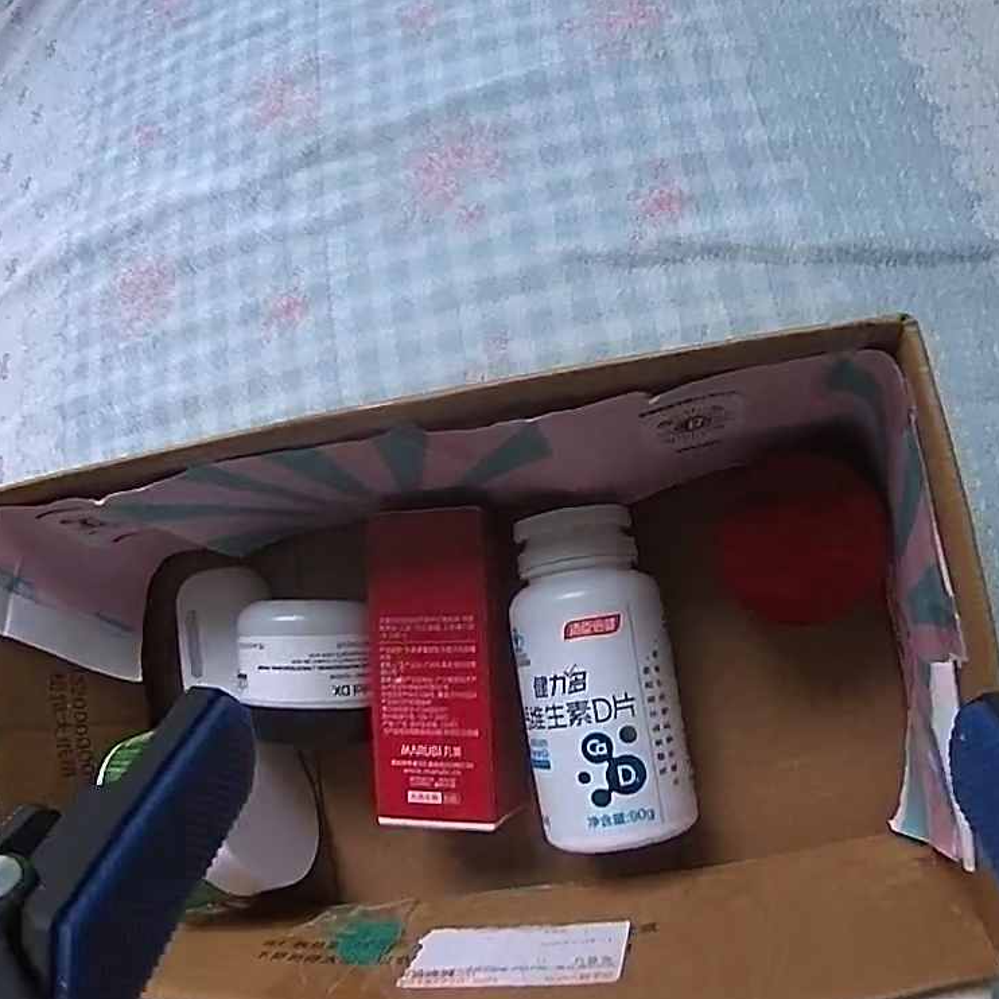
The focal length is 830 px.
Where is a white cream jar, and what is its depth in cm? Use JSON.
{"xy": [299, 653], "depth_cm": 24.9}
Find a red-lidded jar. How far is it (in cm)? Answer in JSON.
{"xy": [799, 540], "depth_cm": 23.7}
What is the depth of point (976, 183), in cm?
28.2
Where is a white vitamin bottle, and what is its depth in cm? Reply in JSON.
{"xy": [602, 683], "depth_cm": 23.3}
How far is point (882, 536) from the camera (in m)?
0.234
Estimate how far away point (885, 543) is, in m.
0.234
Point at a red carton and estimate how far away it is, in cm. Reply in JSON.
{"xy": [442, 668], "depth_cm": 25.0}
